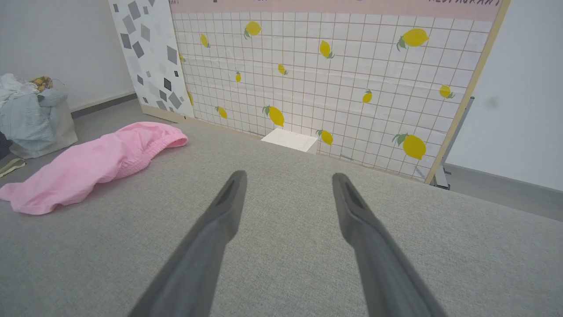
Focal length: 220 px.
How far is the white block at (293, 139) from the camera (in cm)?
96.1
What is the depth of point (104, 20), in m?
1.418
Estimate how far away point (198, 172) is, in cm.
37.3
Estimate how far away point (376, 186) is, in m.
0.346
